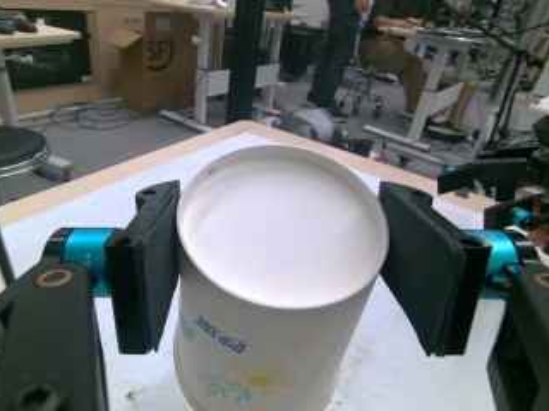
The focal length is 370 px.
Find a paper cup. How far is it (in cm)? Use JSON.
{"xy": [282, 223], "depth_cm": 9.6}
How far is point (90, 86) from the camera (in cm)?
264.4
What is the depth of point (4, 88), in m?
1.654
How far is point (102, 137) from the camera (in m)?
2.186
